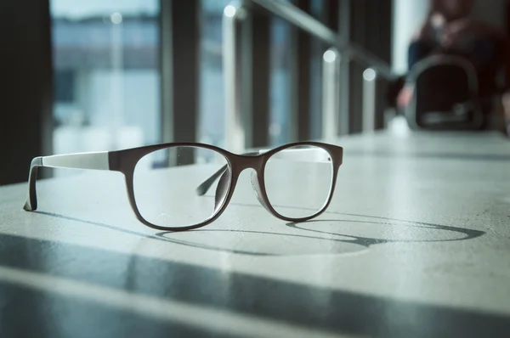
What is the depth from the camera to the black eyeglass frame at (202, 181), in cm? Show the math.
Edges: (27, 189), (335, 185)
Actual span across the view ≈ 25.3 cm
Apparent span = √((335 − 27)² + (189 − 185)²) = 308 px
Focal length ≈ 580 px
Distance from the camera = focal length × actual span / apparent span = 580 × 25.3 / 308 = 47.6 cm
